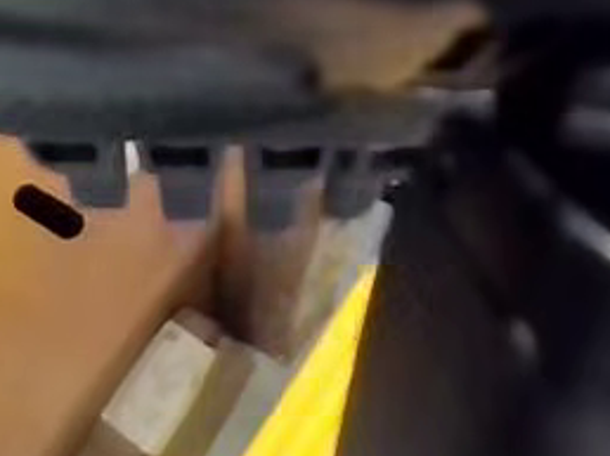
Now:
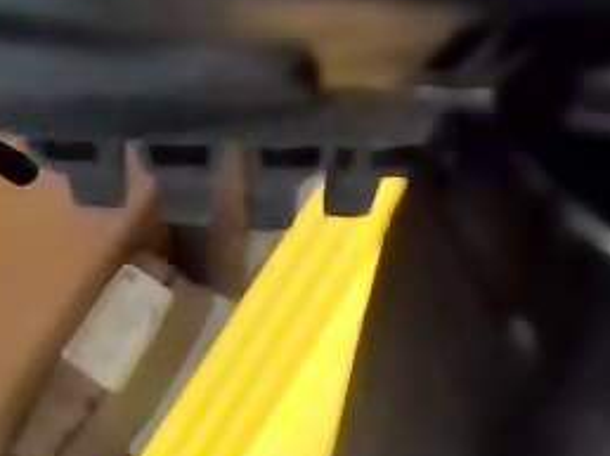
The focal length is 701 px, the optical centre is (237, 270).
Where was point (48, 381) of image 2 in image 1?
[85, 443]
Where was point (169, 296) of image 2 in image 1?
[211, 356]
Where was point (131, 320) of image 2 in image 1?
[172, 380]
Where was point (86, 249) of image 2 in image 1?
[129, 303]
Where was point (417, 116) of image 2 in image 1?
on the gripper
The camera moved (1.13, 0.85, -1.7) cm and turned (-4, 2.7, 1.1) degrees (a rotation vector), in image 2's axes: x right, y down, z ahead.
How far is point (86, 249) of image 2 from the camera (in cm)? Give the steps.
Same point in image 1: (129, 303)
Lens distortion: small
Corrected for the turn = (129, 303) rotated by (4, -2.7, -1.1) degrees = (95, 257)
Shift in x = 95 - 86 = 9 px, too small to triangulate
Depth: about 55.8 cm
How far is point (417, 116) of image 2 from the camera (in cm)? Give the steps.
Same point in image 1: it moves with the camera, so can't triangulate
Depth: about 6.8 cm
